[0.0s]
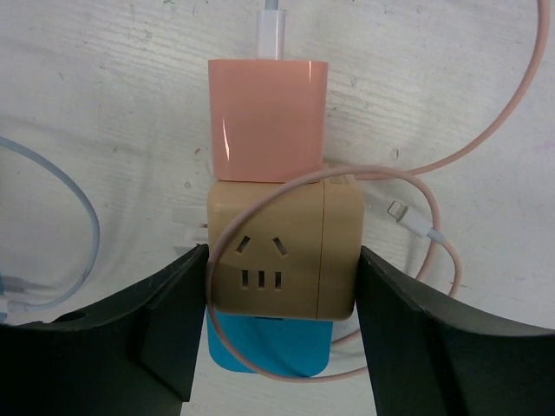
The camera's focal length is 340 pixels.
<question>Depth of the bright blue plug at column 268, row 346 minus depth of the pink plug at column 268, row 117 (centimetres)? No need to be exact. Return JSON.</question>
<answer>{"value_cm": 6}</answer>
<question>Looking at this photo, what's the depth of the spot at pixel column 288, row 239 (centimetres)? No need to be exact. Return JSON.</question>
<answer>{"value_cm": 12}</answer>
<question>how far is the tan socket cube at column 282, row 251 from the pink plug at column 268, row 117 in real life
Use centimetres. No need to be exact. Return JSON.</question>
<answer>{"value_cm": 5}</answer>
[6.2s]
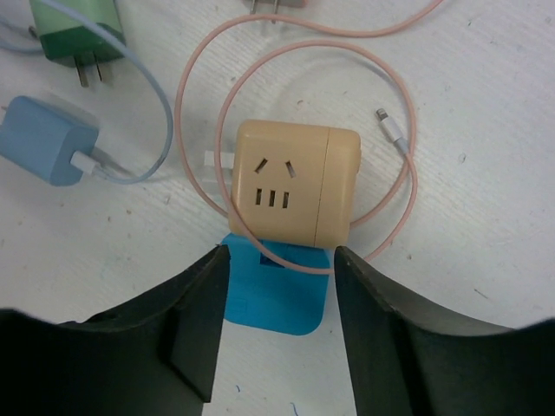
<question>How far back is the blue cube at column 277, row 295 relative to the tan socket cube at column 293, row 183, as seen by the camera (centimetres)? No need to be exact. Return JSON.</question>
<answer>{"value_cm": 4}</answer>
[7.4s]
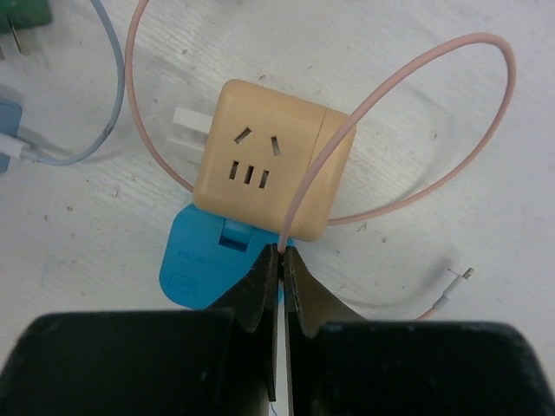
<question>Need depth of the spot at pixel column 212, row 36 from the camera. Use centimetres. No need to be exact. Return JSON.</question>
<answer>{"value_cm": 18}</answer>
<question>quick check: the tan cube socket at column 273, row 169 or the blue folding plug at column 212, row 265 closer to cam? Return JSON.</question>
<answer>{"value": "tan cube socket"}</answer>
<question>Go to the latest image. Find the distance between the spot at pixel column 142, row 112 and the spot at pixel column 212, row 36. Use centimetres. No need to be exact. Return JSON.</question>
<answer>{"value_cm": 6}</answer>
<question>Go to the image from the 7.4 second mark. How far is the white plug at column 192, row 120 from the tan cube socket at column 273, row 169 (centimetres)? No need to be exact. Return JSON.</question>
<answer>{"value_cm": 6}</answer>
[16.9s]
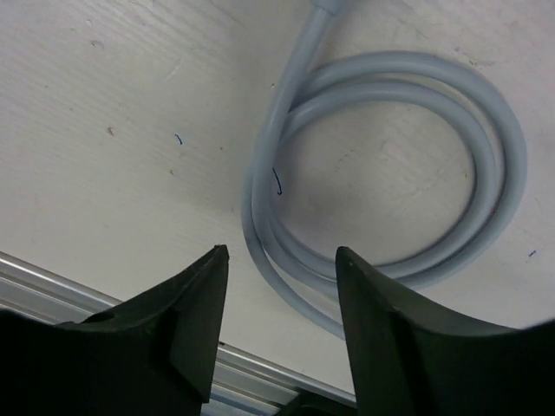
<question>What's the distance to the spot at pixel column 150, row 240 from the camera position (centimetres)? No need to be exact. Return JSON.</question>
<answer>{"value_cm": 19}</answer>
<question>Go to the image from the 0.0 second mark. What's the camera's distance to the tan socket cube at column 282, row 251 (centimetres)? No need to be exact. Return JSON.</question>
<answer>{"value_cm": 13}</answer>
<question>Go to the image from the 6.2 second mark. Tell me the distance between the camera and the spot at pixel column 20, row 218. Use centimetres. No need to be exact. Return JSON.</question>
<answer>{"value_cm": 24}</answer>
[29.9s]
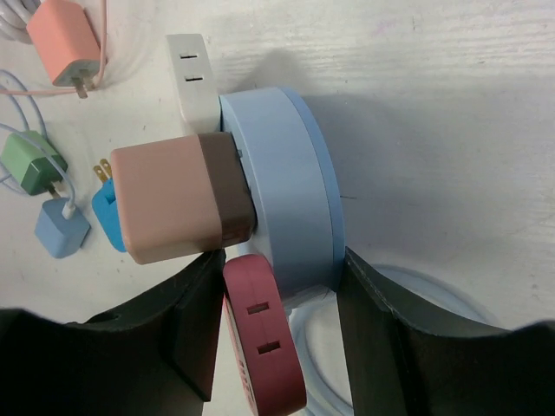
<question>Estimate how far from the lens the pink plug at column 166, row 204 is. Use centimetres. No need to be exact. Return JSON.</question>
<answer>{"value_cm": 12}</answer>
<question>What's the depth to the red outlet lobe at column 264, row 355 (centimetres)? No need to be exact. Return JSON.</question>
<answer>{"value_cm": 10}</answer>
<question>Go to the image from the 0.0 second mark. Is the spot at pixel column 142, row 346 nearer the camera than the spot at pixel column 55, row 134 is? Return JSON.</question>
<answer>{"value": true}</answer>
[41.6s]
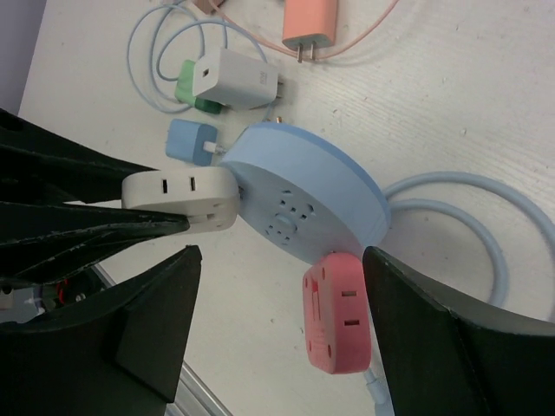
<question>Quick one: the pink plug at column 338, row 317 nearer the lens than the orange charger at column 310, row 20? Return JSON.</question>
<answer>{"value": true}</answer>
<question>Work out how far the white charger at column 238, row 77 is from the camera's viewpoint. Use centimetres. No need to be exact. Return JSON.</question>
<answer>{"value_cm": 27}</answer>
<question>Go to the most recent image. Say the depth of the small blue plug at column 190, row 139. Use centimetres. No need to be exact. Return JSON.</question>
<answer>{"value_cm": 33}</answer>
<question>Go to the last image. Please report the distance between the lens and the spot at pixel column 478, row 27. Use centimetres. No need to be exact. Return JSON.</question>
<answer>{"value_cm": 23}</answer>
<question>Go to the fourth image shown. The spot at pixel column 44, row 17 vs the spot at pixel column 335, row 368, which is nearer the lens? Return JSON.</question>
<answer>{"value": "spot at pixel column 44, row 17"}</answer>
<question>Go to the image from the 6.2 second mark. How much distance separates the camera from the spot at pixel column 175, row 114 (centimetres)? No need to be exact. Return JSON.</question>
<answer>{"value_cm": 22}</answer>
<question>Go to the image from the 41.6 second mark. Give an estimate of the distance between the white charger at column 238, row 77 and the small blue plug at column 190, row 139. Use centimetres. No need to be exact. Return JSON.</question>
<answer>{"value_cm": 9}</answer>
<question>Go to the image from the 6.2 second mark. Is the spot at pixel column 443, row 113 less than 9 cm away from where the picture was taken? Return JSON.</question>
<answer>{"value": false}</answer>
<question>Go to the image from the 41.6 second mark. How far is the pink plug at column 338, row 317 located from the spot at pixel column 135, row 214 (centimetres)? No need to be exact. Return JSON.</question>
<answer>{"value_cm": 10}</answer>
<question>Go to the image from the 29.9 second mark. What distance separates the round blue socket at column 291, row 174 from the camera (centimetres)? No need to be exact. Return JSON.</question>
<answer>{"value_cm": 12}</answer>
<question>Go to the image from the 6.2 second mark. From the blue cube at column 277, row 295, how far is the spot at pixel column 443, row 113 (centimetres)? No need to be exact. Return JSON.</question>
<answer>{"value_cm": 14}</answer>
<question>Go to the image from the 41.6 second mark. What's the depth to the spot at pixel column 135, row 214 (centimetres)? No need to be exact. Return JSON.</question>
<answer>{"value_cm": 15}</answer>
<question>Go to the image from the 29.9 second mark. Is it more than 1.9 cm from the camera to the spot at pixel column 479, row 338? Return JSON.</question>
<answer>{"value": true}</answer>
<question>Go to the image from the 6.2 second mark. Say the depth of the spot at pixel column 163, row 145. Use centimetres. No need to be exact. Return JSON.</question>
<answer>{"value_cm": 22}</answer>
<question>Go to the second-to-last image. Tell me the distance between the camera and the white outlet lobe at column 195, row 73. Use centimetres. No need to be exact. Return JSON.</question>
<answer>{"value_cm": 15}</answer>
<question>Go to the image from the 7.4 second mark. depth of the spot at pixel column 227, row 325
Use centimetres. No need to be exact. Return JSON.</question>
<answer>{"value_cm": 4}</answer>
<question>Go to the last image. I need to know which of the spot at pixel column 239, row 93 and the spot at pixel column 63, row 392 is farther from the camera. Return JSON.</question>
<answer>{"value": "spot at pixel column 239, row 93"}</answer>
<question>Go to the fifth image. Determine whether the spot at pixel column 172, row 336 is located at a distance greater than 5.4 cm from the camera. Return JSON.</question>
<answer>{"value": true}</answer>
